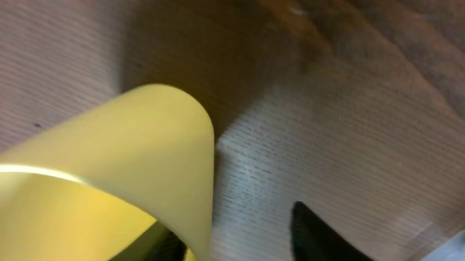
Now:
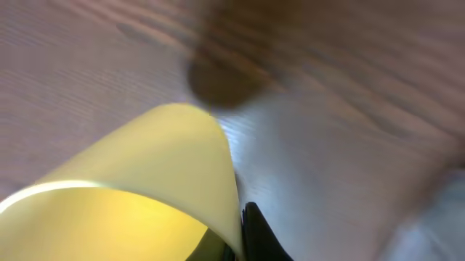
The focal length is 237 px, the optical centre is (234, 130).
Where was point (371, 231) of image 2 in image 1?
[404, 244]
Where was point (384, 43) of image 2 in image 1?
out of view
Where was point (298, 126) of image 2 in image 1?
[347, 111]
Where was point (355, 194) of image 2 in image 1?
[399, 203]
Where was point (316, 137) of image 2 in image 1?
[368, 128]
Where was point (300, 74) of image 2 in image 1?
[371, 26]
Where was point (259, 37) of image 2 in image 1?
out of view
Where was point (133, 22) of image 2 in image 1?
out of view
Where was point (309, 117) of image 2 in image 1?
[366, 99]
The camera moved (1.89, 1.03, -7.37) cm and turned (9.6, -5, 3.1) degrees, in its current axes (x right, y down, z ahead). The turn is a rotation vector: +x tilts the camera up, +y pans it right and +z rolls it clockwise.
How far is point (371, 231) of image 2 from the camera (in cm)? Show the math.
Same point in image 1: (404, 244)
Lens distortion: small
With the camera's turn undone = (404, 244) rotated by (-9.6, 5, -3.1) degrees = (467, 297)
Disparity in x = 467 − 371 = 96 px
Pixels from centre = 467 − 234 = 233 px
Depth = (focal length × move right − pixels from centre × move ahead) ÷ disparity = (237 × 1.89 − 233 × (-7.37)) ÷ 96 = (447.93 − (-1717.21)) ÷ 96 = 2165.14 ÷ 96 = 22.6 cm
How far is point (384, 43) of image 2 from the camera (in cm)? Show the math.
Same point in image 1: out of view, so can't triangulate
Depth ≈ 16.6 cm
